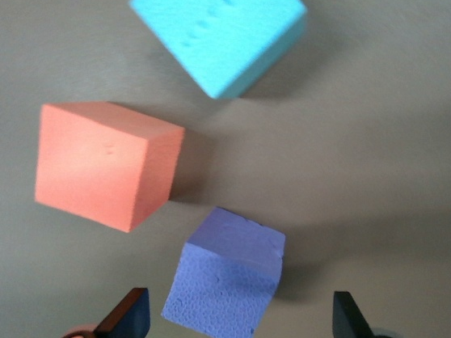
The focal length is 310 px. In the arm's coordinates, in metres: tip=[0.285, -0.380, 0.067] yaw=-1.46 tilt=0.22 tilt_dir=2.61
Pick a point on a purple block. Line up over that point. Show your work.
Purple block: at (225, 278)
Going straight down, the gripper lands at: (248, 285)
Error right in the picture ~ -0.013 m
Error up in the picture ~ 0.003 m
Picture right, in the arm's axes = (cos(yaw), sin(yaw)) = (cos(-1.46), sin(-1.46)) = (0.111, -0.994)
Picture up, in the arm's axes = (-sin(yaw), cos(yaw)) = (0.994, 0.111)
Move = error right * picture right + error up * picture up = -0.013 * (0.111, -0.994) + 0.003 * (0.994, 0.111) = (0.002, 0.013) m
New position = tip + move = (0.285, -0.380) + (0.002, 0.013) = (0.287, -0.367) m
Distance to move = sqrt(0.002**2 + 0.013**2) = 0.013 m
Lined up to begin with (within 0.02 m)? 0.013 < 0.02, so yes
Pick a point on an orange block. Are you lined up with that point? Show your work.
Orange block: at (105, 165)
Going straight down, the gripper lands at: (248, 285)
Error right in the picture ~ -0.077 m
Error up in the picture ~ 0.072 m
Picture right, in the arm's axes = (cos(yaw), sin(yaw)) = (cos(-1.46), sin(-1.46)) = (0.111, -0.994)
Picture up, in the arm's axes = (-sin(yaw), cos(yaw)) = (0.994, 0.111)
Move = error right * picture right + error up * picture up = -0.077 * (0.111, -0.994) + 0.072 * (0.994, 0.111) = (0.063, 0.085) m
New position = tip + move = (0.285, -0.380) + (0.063, 0.085) = (0.348, -0.295) m
Distance to move = sqrt(0.063**2 + 0.085**2) = 0.106 m
Lined up (within 0.02 m)? 0.106 >= 0.02, so no
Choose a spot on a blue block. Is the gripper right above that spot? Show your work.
Blue block: at (219, 36)
Going straight down, the gripper lands at: (248, 285)
Error right in the picture ~ -0.007 m
Error up in the picture ~ 0.134 m
Picture right, in the arm's axes = (cos(yaw), sin(yaw)) = (cos(-1.46), sin(-1.46)) = (0.111, -0.994)
Picture up, in the arm's axes = (-sin(yaw), cos(yaw)) = (0.994, 0.111)
Move = error right * picture right + error up * picture up = -0.007 * (0.111, -0.994) + 0.134 * (0.994, 0.111) = (0.132, 0.022) m
New position = tip + move = (0.285, -0.380) + (0.132, 0.022) = (0.417, -0.358) m
Distance to move = sqrt(0.132**2 + 0.022**2) = 0.134 m
Lined up (within 0.02 m)? 0.134 >= 0.02, so no
